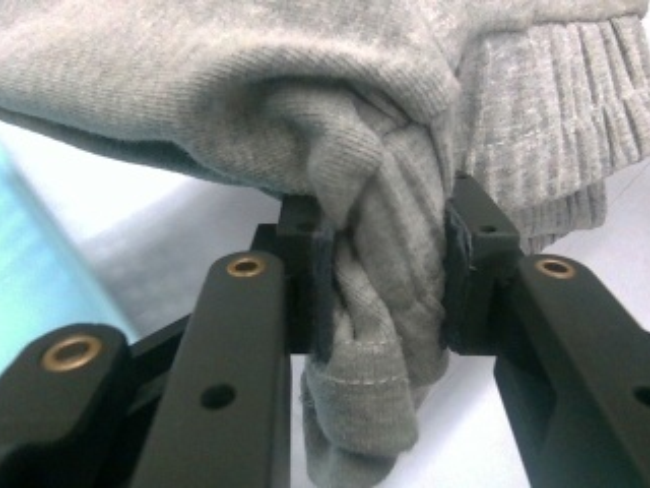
The spot at (x=82, y=218) further away than the spot at (x=311, y=66)? yes
Which sits closer to the camera, the spot at (x=403, y=37) or the spot at (x=114, y=216), in this frame? the spot at (x=403, y=37)
Estimate the distance from the camera to the garment located at (x=384, y=306). Give it in centimeters. around 9.5 centimeters
Where along the depth axis is the spot at (x=271, y=232), counting from the camera? Give it in centimeters. around 9.4 centimeters
I want to know how far the spot at (x=391, y=275) is from the camera. Give it in centimeters. around 9.4 centimeters
So how far is the spot at (x=311, y=66) from the garment located at (x=384, y=306)? Give it in centimeters. around 5.1 centimeters
Depth to the spot at (x=321, y=411), please. Give it in centimeters. around 9.5 centimeters
